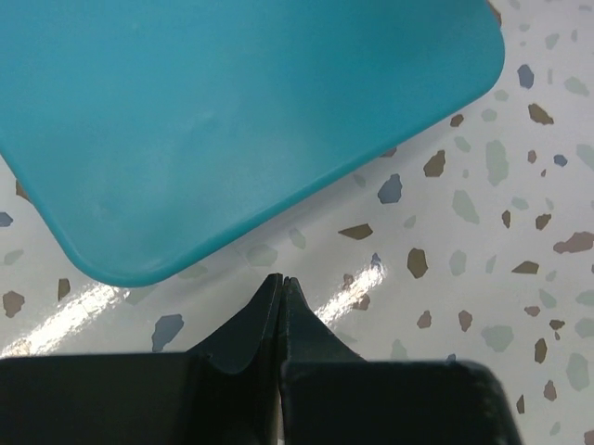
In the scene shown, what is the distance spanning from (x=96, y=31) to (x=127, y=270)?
7.5 centimetres

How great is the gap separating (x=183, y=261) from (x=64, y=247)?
35 millimetres

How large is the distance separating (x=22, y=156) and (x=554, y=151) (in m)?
0.268

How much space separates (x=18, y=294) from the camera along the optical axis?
158 mm

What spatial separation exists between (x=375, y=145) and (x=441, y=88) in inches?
1.43

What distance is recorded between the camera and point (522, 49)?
0.227 meters

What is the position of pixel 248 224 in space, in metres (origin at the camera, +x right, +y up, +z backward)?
(-0.018, 0.000, -0.120)

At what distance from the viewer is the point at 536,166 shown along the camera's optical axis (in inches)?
8.63

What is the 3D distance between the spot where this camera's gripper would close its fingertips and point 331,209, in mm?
58

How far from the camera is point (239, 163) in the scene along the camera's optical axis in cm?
11.9

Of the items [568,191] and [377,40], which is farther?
[568,191]

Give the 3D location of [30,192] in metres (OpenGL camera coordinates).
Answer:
(-0.082, 0.010, -0.107)

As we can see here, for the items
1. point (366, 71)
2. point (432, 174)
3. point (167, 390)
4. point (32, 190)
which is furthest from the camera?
point (432, 174)

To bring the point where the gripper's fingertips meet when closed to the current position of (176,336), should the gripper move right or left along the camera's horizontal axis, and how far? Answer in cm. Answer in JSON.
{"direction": "left", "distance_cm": 5.1}

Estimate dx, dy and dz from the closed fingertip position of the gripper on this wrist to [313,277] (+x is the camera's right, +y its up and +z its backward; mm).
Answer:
(13, -2, -37)

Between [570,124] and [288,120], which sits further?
[570,124]

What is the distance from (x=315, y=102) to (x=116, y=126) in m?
0.065

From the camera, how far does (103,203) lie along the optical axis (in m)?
0.110

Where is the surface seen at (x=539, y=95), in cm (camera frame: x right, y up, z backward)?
(14.9, 8.2, -22.6)

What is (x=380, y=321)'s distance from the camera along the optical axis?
189mm

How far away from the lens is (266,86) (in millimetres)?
122

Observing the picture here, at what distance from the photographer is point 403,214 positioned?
7.80 inches

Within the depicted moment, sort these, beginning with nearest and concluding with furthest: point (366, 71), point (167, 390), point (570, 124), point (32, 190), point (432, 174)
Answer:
point (167, 390)
point (32, 190)
point (366, 71)
point (432, 174)
point (570, 124)

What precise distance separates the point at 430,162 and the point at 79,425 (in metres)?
0.204

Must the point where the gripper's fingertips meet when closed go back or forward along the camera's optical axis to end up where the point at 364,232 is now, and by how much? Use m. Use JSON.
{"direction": "forward", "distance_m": 0.045}

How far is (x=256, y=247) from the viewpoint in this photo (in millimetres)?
181

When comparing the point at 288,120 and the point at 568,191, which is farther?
the point at 568,191
